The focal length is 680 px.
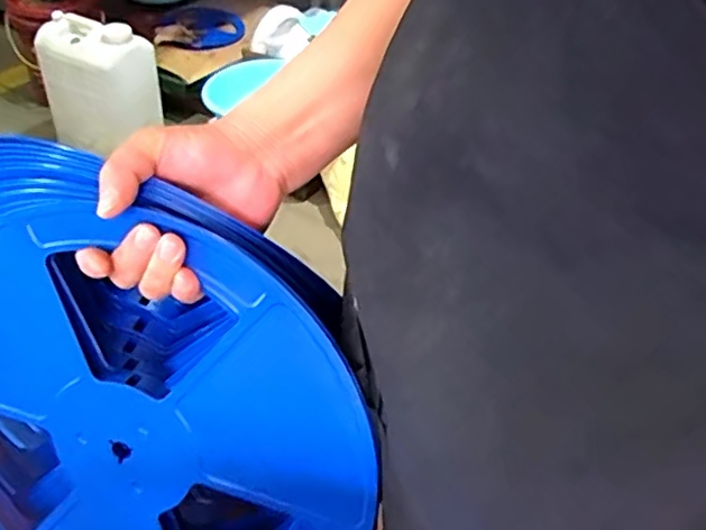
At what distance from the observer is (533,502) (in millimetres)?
200

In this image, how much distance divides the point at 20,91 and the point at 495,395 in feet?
7.951

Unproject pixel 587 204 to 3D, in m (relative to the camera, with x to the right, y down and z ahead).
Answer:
(0.065, -0.017, 0.190)

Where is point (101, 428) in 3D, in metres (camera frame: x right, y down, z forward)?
(-0.162, 0.104, 0.430)

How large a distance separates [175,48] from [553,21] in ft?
6.705

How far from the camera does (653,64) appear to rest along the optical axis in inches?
6.39

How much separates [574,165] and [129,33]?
1.790 metres

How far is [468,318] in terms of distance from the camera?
0.780 feet

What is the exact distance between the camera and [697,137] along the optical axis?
15.6 cm

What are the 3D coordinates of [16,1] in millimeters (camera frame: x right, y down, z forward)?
(-1007, -787, 1944)

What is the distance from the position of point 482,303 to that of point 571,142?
6.6cm

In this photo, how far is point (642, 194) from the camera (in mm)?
173

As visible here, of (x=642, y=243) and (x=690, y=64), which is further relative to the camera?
(x=642, y=243)

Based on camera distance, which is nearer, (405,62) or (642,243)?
(642,243)

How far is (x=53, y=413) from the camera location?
0.434m

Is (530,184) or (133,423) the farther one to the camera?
(133,423)

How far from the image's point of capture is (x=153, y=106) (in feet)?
6.578

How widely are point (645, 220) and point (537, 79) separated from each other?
52 mm

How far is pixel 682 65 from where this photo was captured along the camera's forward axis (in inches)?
6.16

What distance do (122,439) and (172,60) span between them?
178.9cm

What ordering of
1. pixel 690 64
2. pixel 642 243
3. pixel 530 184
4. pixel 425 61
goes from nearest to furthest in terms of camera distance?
pixel 690 64
pixel 642 243
pixel 530 184
pixel 425 61

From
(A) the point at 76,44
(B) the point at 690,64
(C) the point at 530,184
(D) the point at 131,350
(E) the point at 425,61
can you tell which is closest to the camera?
(B) the point at 690,64

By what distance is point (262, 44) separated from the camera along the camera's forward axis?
2051 millimetres
